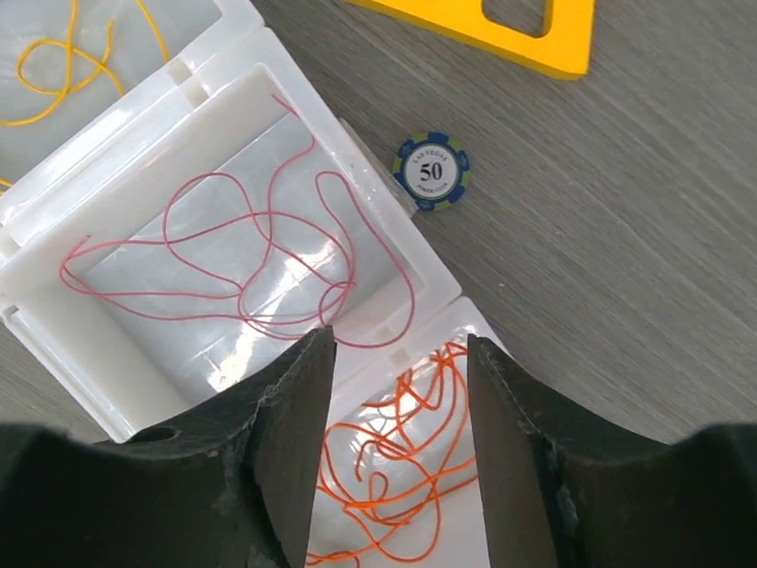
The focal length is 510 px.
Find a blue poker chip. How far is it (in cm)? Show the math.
Position in the image: (432, 166)
Edge pixels: (409, 139), (459, 198)
Size in pixels = √((459 - 409)² + (198 - 139)²) = 77 px
Real size ≈ 3.9 cm
Distance = focal length × real size / size in pixels = 510 × 3.9 / 77 = 25.8 cm
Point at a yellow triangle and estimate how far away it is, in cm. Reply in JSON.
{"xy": [554, 53], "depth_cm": 24.5}
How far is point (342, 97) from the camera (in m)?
0.258
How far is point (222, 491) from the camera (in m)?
0.062
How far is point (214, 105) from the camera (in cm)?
18.3
